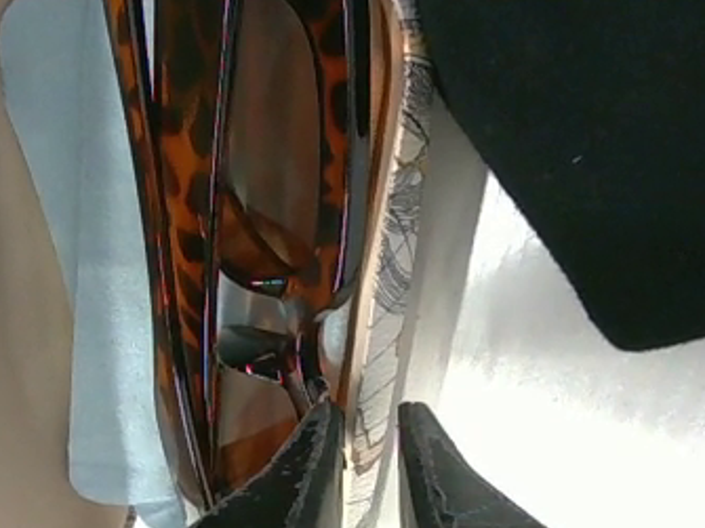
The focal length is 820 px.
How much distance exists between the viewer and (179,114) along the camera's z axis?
0.117m

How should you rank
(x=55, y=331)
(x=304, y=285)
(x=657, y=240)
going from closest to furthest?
(x=657, y=240) → (x=304, y=285) → (x=55, y=331)

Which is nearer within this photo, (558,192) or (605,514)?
(558,192)

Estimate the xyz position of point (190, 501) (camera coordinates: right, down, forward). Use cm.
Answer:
(-3.2, 4.7, 15.9)

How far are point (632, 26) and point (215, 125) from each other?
0.056 metres

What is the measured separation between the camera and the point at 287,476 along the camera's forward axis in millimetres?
104

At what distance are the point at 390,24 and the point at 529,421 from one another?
7.8 cm

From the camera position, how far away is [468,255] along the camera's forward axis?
14.6 cm

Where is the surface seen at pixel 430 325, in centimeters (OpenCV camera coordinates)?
(1.5, 1.2, 15.4)

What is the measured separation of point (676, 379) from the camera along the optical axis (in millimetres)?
132

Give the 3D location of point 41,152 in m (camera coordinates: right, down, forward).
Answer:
(-0.054, -0.019, 0.147)

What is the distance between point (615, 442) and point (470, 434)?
30 mm

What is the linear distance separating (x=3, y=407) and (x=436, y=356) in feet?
0.266

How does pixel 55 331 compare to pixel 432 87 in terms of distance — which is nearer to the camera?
pixel 432 87

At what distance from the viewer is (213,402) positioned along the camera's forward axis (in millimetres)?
148

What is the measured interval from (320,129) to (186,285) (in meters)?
0.033

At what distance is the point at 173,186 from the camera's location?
122mm

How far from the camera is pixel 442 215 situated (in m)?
0.142

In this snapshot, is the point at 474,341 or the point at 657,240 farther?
the point at 474,341

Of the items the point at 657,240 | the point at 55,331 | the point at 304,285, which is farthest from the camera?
the point at 55,331

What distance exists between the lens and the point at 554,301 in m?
0.139

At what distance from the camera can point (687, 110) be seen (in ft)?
0.324
